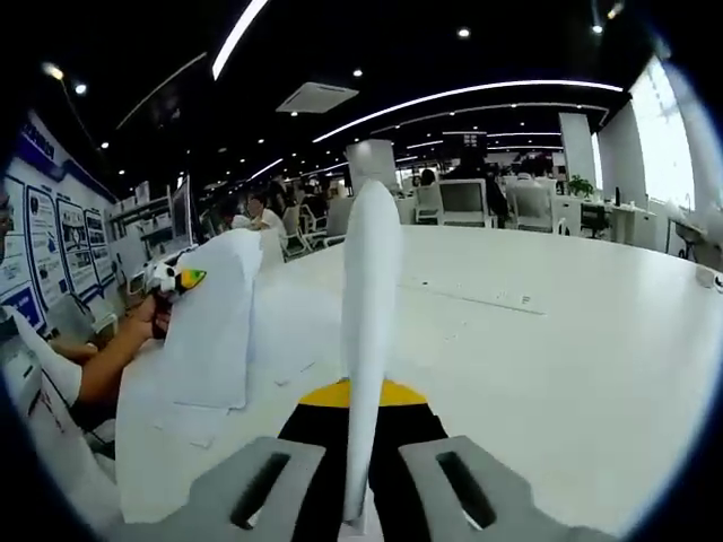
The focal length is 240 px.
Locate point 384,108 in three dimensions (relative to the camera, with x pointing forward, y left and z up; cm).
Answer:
(381.3, -44.5, 322.7)

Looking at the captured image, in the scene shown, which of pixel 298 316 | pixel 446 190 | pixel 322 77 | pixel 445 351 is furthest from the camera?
pixel 322 77

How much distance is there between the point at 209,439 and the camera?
0.162 meters

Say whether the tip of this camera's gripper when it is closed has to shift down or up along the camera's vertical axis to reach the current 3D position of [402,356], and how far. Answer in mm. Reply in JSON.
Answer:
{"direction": "down", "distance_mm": 43}

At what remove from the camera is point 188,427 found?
17.3 cm

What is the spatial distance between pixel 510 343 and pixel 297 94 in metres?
3.508

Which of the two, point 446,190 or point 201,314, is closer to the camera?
point 201,314

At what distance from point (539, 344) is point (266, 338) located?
1.299ft

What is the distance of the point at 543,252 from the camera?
1.652 feet

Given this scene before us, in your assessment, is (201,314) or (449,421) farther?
(201,314)

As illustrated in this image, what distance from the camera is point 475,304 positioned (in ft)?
1.148

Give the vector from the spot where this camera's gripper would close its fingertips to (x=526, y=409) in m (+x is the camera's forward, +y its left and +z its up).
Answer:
(0.025, -0.140, -0.069)

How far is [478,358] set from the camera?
238 millimetres

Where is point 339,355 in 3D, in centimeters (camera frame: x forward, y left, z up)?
(29.2, 2.9, -10.4)

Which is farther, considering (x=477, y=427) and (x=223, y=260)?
(x=223, y=260)

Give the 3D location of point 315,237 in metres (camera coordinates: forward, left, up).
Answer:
(2.553, 0.504, 0.402)

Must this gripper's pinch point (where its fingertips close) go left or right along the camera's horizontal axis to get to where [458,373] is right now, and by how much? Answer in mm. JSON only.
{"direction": "right", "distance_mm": 92}

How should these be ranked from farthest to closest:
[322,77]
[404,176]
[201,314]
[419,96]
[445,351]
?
1. [404,176]
2. [419,96]
3. [322,77]
4. [201,314]
5. [445,351]

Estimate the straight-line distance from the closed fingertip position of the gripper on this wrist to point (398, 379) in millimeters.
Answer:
126

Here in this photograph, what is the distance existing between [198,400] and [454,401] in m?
0.299

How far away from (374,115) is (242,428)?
5112mm

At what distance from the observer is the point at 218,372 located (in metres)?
0.238

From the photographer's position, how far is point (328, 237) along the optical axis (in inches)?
92.24

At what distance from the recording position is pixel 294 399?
0.225 meters

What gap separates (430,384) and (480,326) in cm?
12.5

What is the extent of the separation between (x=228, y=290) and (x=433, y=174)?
13.209 feet

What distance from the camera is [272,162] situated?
489.2cm
